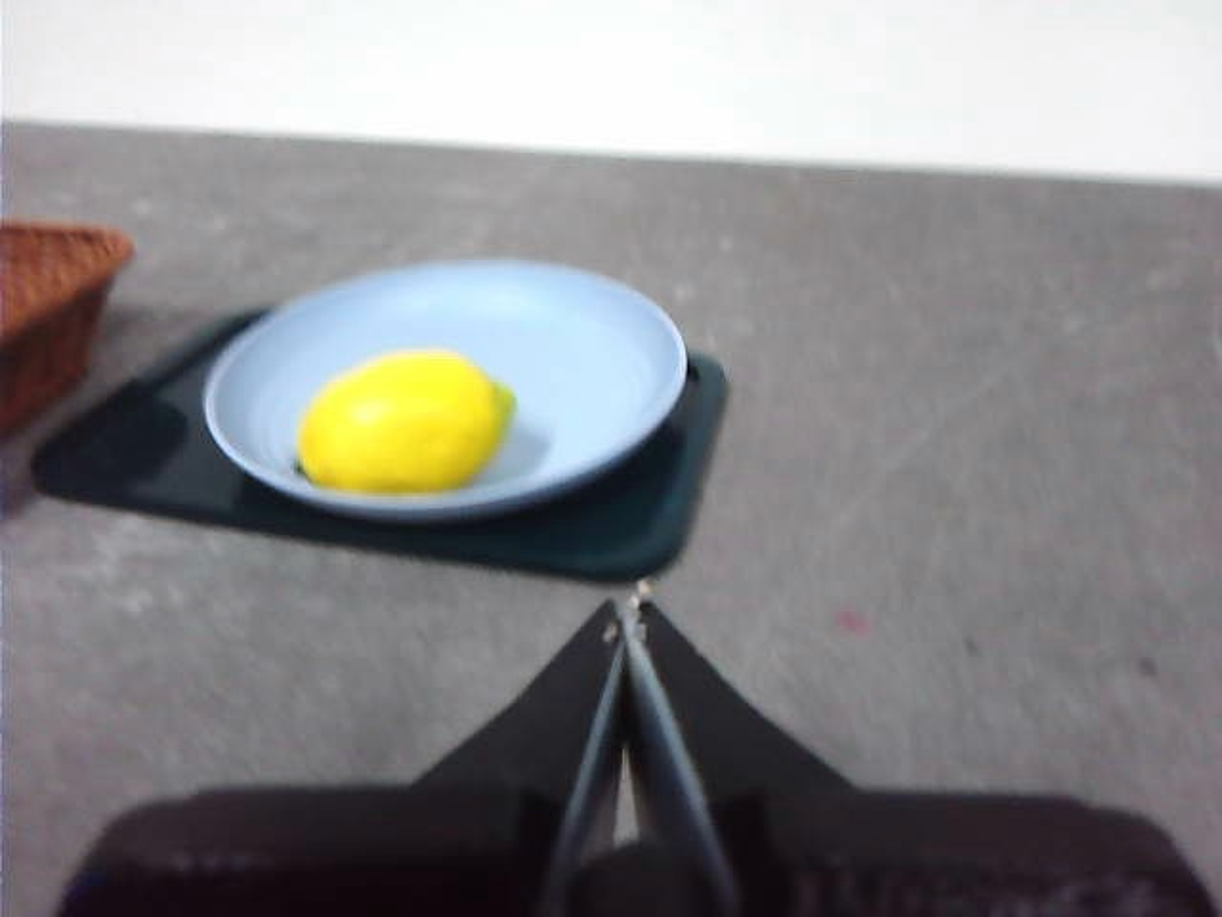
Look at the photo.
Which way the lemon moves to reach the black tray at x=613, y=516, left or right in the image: right.
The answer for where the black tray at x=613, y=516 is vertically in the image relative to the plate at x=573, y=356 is down.
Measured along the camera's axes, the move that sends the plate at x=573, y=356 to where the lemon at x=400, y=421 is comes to 5.3 cm left, 3.5 cm down and 11.1 cm back.
